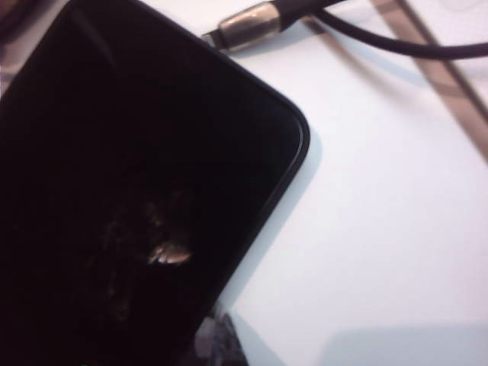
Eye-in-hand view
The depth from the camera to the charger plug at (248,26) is 11 centimeters.
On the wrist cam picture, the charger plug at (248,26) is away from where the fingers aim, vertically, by 7 centimeters up.
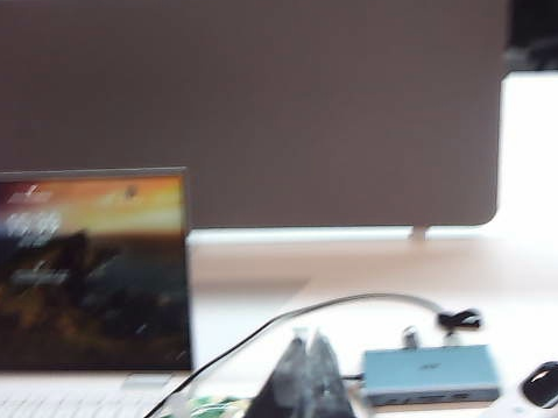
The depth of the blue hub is 48 centimeters.
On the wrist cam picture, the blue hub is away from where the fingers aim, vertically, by 35 centimeters down.
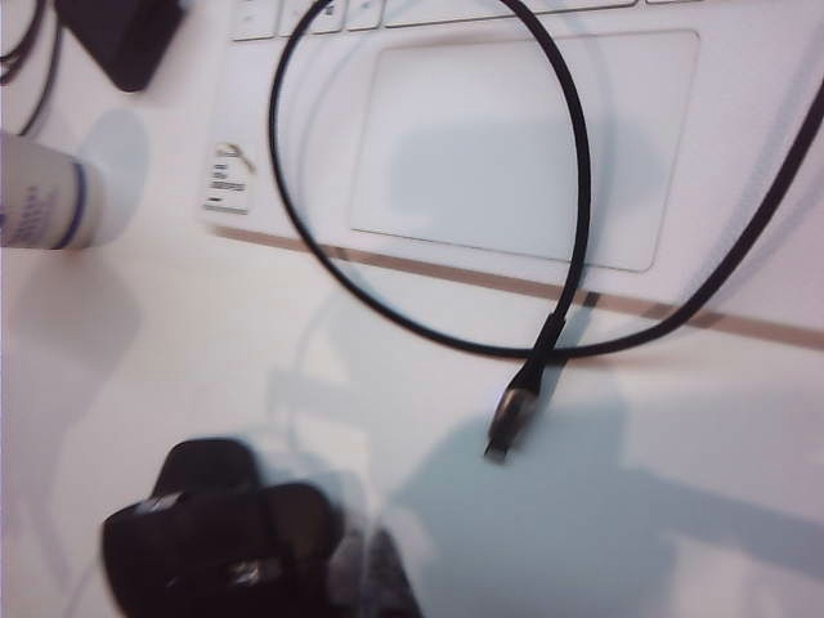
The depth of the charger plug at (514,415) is 18 centimeters.
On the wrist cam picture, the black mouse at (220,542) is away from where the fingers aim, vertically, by 10 centimeters down.
